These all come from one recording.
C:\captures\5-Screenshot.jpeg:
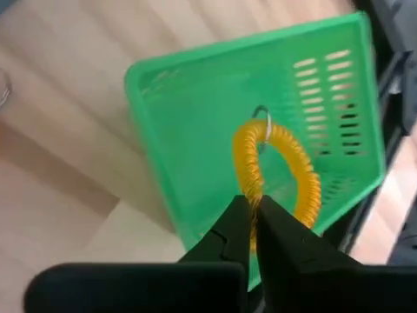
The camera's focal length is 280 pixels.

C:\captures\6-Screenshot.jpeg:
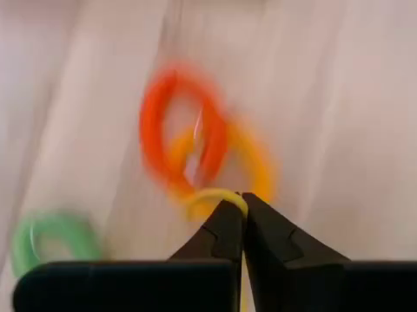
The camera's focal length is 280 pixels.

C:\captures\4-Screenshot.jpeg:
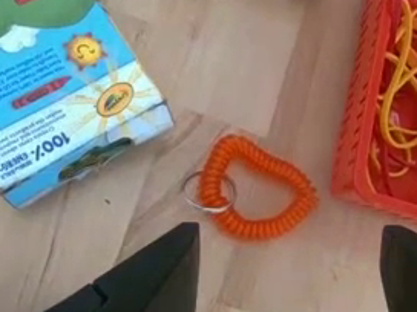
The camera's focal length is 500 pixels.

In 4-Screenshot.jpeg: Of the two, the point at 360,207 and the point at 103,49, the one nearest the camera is the point at 103,49.
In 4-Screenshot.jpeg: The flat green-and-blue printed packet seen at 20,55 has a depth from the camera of 0.20 m.
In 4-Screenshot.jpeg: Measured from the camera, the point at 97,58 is 0.20 m away.
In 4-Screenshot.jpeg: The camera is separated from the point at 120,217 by 0.22 m.
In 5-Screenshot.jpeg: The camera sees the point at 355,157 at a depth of 0.20 m.
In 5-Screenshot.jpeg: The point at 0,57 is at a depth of 0.13 m.
